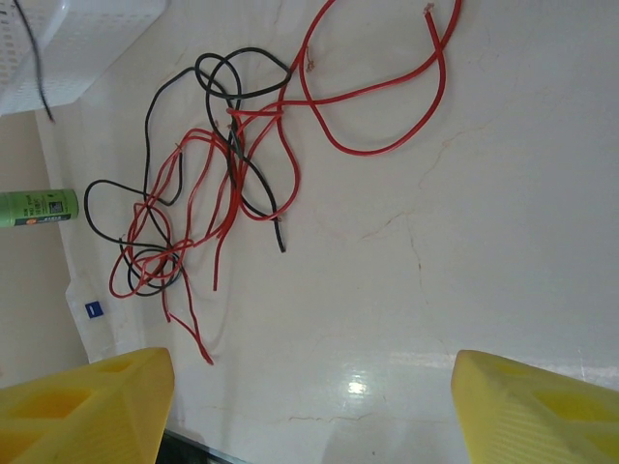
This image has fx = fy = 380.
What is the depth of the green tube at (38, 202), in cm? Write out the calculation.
Actual size ≈ 4.8 cm
Endpoints: (38, 191), (40, 223)
Size in the image = √((40 − 38)² + (223 − 191)²) = 32 px
Distance from the camera = focal length × actual size / size in the image = 380 × 4.8 / 32 = 57.0 cm
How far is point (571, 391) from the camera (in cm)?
7.1
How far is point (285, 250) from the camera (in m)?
0.312
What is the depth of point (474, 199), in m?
0.210
